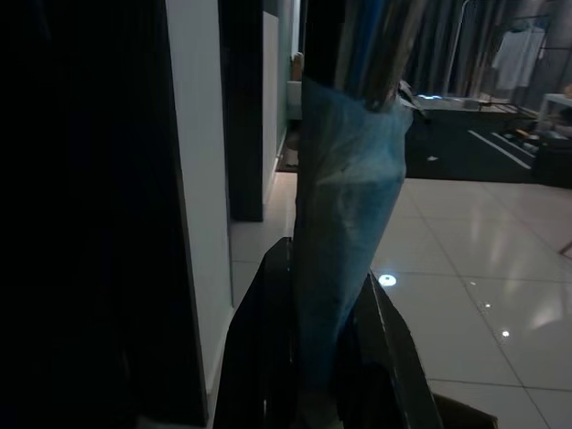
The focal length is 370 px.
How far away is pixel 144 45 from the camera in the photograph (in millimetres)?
537

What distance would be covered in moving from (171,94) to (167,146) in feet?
0.276

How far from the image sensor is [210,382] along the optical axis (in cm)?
96.2

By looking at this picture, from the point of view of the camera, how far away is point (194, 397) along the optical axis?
2.922 feet

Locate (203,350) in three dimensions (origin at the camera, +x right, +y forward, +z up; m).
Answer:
(-0.198, 0.900, -0.327)

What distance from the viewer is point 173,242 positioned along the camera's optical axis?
0.703 m

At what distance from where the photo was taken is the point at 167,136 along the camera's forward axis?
61.2 cm

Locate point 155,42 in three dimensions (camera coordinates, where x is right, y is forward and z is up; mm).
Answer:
(-189, 539, 249)

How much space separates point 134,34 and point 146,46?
2.1cm

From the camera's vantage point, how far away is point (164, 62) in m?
0.563

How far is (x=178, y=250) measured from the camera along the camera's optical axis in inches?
28.06

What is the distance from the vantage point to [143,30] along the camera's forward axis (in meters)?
0.527

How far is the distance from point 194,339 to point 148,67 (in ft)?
1.831

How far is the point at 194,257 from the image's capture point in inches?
30.94

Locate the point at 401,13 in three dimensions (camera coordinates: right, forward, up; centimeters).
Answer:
(3.6, 11.5, 6.2)
